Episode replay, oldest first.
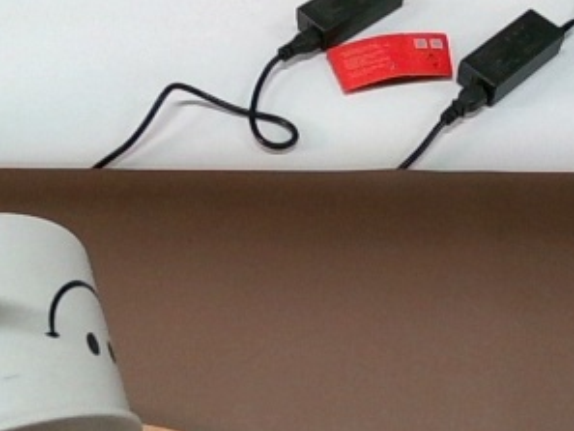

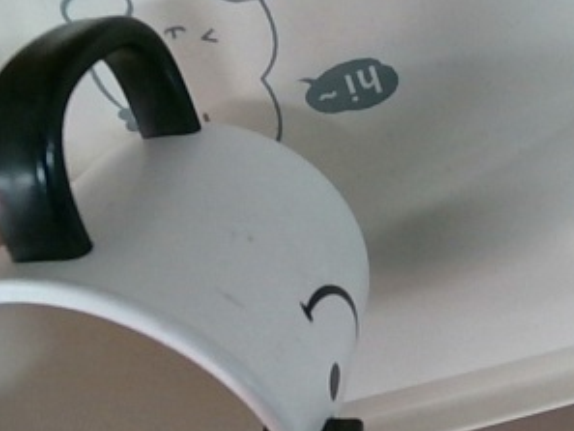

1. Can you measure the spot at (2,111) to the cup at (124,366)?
Roughly 104 millimeters.
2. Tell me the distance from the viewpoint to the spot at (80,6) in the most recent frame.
Roughly 203 millimeters.
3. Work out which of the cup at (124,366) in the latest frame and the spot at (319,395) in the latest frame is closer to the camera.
The spot at (319,395) in the latest frame.
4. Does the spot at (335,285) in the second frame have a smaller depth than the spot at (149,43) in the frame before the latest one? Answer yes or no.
Yes.
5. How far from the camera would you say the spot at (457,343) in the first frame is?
Roughly 547 millimeters.
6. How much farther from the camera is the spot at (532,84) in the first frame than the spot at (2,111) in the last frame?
566 millimeters.
